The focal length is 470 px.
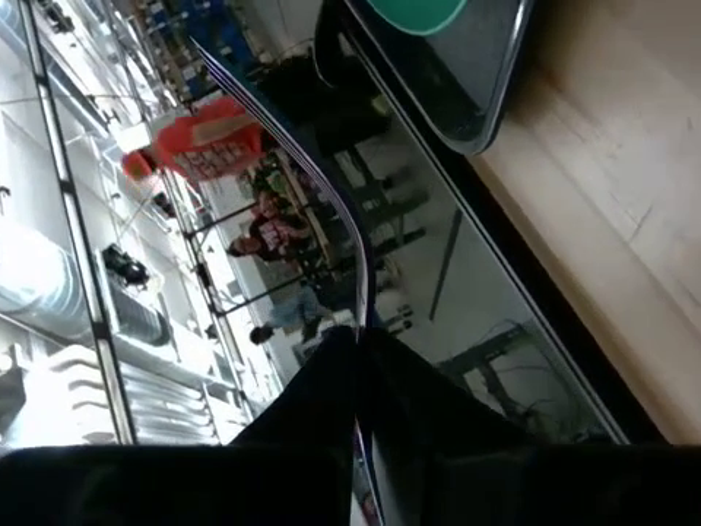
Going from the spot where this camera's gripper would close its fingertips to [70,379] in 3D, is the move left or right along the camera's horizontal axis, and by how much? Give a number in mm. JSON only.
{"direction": "left", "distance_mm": 1664}

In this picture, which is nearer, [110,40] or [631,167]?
[631,167]

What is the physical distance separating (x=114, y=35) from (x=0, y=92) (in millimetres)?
1521

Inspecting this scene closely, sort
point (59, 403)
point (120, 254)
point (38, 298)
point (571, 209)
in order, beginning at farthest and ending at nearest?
point (120, 254) → point (38, 298) → point (59, 403) → point (571, 209)

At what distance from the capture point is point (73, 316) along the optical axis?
120.10 inches

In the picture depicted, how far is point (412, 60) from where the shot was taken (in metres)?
0.39

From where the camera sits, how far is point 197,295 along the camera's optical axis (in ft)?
14.12

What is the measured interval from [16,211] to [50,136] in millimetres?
786

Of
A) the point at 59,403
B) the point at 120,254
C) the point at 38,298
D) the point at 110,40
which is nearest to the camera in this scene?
the point at 59,403

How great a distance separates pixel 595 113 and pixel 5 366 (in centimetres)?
329.6

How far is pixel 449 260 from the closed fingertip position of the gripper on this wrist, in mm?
2878

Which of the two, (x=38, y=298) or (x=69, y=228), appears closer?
(x=38, y=298)

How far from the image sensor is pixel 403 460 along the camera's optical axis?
0.07m

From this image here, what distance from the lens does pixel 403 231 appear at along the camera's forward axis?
3398 mm

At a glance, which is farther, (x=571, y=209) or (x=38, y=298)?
(x=38, y=298)

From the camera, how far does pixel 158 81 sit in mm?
4842

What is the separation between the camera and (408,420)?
68 millimetres

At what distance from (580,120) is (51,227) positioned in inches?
150.02

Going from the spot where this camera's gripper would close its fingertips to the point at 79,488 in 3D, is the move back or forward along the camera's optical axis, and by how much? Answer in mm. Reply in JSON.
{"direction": "back", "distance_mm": 76}

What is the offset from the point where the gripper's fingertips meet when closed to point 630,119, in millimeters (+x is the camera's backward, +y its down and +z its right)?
(-111, -85, 123)

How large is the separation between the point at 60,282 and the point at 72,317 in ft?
0.81

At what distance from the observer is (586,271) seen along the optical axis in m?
0.31

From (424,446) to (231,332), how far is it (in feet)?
14.15

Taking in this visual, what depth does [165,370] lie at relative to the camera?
360.8 cm

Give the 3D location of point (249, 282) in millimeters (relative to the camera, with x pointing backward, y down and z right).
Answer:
(-3972, 168, -868)

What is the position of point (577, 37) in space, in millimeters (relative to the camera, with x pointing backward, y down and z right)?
(-228, -106, 106)

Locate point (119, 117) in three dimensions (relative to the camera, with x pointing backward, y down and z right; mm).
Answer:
(-4431, -1409, -2246)
